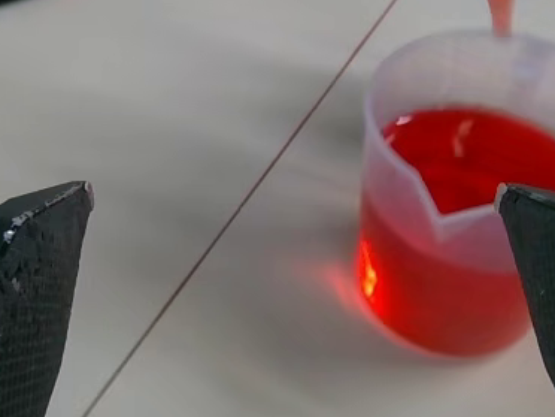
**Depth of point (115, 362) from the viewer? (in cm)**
26.0

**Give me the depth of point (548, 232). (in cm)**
8.9

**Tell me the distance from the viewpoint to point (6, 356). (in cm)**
6.8

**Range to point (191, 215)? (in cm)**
30.7

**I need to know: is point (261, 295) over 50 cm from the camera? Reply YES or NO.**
NO

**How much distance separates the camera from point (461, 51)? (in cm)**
23.1

